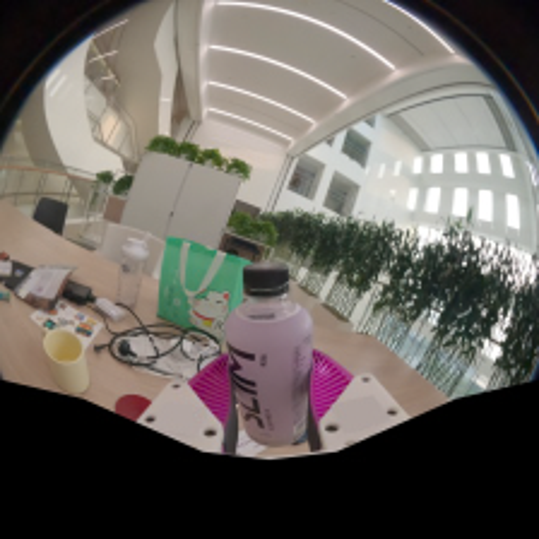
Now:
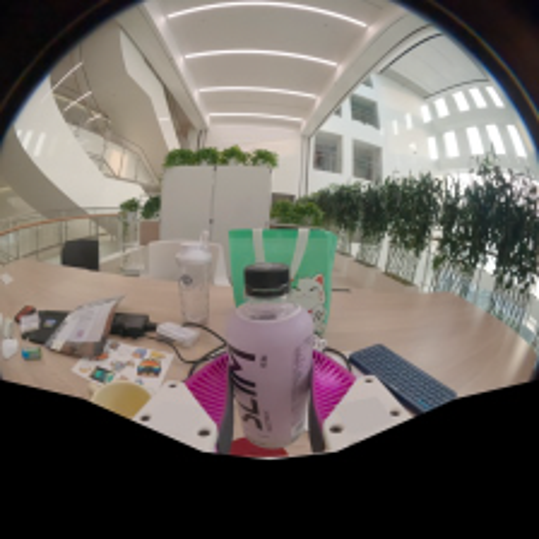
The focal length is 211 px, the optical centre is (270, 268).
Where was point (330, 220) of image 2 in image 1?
[286, 242]
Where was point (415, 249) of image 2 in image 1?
[357, 288]
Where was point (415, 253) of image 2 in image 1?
[357, 293]
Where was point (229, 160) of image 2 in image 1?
[206, 160]
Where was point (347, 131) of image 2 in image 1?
[332, 161]
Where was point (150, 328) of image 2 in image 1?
[90, 299]
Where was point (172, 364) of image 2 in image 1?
[100, 331]
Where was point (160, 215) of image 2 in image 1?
[128, 194]
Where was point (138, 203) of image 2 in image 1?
[113, 176]
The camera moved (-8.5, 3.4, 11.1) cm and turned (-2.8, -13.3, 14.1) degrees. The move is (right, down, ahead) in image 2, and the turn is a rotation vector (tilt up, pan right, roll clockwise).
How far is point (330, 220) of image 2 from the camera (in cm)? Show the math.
In image 1: (286, 242)
Lens distortion: small
With the camera's turn undone = (286, 242) rotated by (2.8, 13.3, -14.1) degrees = (328, 221)
Shift in x = 328 - 330 = -2 px, too small to triangulate
Estimated depth ~ 438.0 cm
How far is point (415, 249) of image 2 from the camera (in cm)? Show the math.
In image 1: (357, 288)
Lens distortion: too large to triangulate
Estimated depth ~ 241.8 cm
